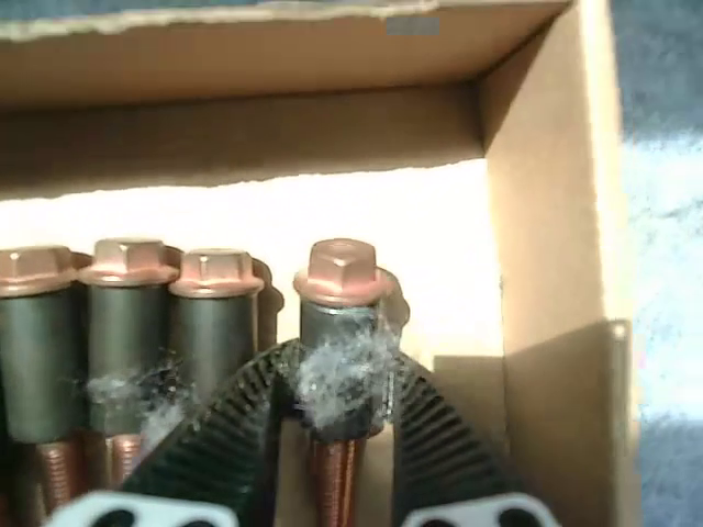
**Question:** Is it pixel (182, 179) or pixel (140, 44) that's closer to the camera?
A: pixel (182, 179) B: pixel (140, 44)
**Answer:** B: pixel (140, 44)

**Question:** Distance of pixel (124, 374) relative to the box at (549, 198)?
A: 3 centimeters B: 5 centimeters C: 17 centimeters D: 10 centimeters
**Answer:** D: 10 centimeters

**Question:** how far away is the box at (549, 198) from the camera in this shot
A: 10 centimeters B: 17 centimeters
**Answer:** A: 10 centimeters

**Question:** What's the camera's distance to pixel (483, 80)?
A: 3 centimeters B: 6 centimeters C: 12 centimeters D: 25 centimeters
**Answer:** C: 12 centimeters

